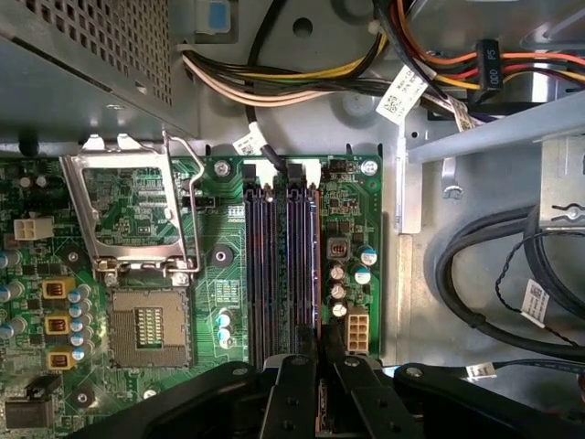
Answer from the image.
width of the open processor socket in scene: 39 mm
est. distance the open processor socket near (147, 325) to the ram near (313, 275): 89 mm
